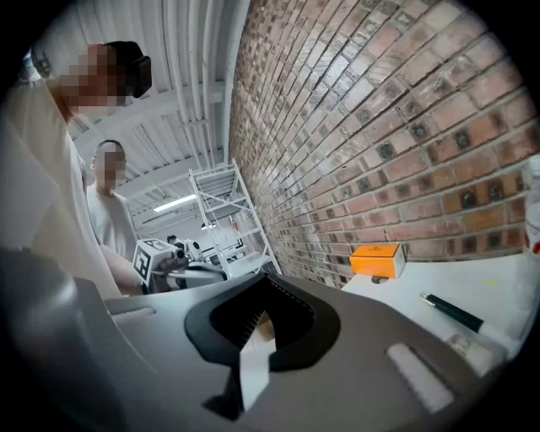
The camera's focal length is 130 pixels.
Prompt: The point at 222,148 is how far from the camera? Reply in plain English.
Response: It's 2493 millimeters away.

Prompt: Locate the orange box and estimate the distance from the camera (mm). Not visible? Then just say n/a.
Response: 376,260, 302 millimeters

